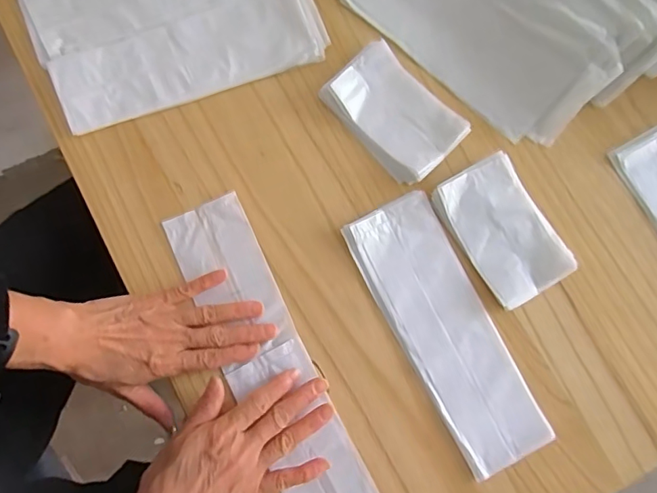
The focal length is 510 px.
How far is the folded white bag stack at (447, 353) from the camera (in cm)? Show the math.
Opposite edges: (380, 208), (515, 461)
True size ≈ 26.1 cm
Apparent size = √((515 - 380)² + (461 - 208)²) = 287 px
Distance from the camera = focal length · true size / apparent size = 510 · 26.1 / 287 = 46.4 cm
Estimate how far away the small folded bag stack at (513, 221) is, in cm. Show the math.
Opposite edges: (463, 171), (543, 291)
True size ≈ 13.6 cm
Apparent size = √((543 - 463)² + (291 - 171)²) = 144 px
Distance from the camera = focal length · true size / apparent size = 510 · 13.6 / 144 = 48.2 cm
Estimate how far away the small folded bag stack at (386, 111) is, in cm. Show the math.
Opposite edges: (346, 65), (442, 161)
True size ≈ 13.1 cm
Apparent size = √((442 - 346)² + (161 - 65)²) = 136 px
Distance from the camera = focal length · true size / apparent size = 510 · 13.1 / 136 = 49.1 cm
